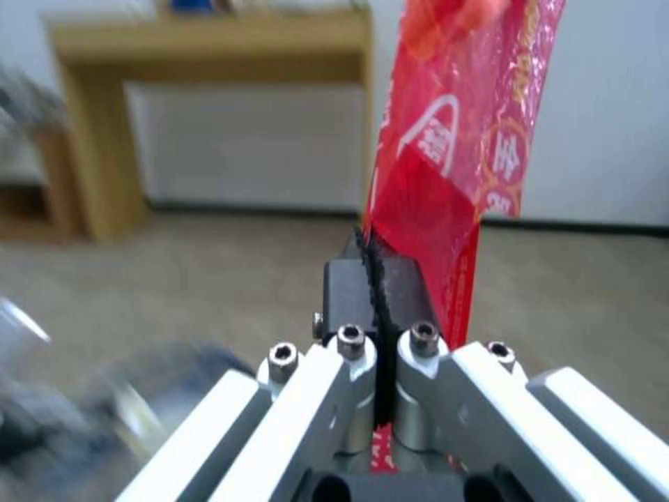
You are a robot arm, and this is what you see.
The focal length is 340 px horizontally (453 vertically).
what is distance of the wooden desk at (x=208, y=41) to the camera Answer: about 1.391 m
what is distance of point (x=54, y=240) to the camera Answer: about 1.725 m
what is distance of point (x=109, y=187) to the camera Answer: about 1.736 m
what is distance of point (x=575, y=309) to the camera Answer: about 1.168 m
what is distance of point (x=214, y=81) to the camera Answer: about 1.845 m
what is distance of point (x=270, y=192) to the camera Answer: about 1.940 m
